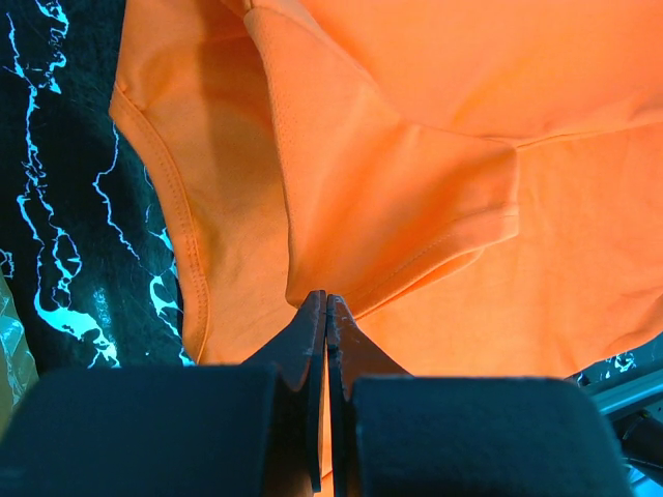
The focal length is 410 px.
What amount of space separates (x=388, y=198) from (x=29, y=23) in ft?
0.619

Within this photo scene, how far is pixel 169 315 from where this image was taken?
0.774ft

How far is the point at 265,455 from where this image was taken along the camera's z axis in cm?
3.4

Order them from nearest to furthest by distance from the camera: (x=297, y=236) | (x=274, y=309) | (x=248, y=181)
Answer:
(x=297, y=236), (x=248, y=181), (x=274, y=309)

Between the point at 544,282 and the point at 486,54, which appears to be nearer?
the point at 486,54

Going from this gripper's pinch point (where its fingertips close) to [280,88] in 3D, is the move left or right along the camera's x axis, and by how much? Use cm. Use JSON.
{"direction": "left", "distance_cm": 2.1}

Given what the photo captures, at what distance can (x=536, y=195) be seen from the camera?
32.6 cm

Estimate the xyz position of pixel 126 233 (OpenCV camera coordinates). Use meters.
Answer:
(-0.111, -0.010, 0.215)

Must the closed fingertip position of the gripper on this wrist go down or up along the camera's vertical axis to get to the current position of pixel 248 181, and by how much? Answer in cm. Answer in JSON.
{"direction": "up", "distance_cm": 5.9}

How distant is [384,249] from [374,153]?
0.184 ft

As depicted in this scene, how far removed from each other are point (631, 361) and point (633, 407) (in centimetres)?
6.6

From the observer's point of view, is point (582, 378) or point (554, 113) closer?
point (554, 113)

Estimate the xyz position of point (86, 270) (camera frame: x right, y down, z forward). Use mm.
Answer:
(-130, 10, 212)

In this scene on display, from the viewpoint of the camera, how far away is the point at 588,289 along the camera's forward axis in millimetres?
386

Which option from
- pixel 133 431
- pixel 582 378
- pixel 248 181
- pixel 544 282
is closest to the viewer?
pixel 133 431

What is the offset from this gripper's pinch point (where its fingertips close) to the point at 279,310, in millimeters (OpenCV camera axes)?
(-32, 17, 105)

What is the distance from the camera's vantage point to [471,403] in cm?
3.2

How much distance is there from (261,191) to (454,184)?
0.121 m

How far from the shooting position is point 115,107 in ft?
0.639

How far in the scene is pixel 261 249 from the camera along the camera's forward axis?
0.238 m

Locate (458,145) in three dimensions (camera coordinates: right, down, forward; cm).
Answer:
(8.6, -7.3, 27.5)

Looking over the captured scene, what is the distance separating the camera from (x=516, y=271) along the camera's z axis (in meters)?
0.339

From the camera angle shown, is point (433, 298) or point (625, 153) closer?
point (433, 298)

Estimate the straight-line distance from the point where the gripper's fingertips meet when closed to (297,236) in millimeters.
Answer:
43

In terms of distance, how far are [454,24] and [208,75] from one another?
158 mm

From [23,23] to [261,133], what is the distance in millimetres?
113

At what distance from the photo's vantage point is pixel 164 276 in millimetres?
229
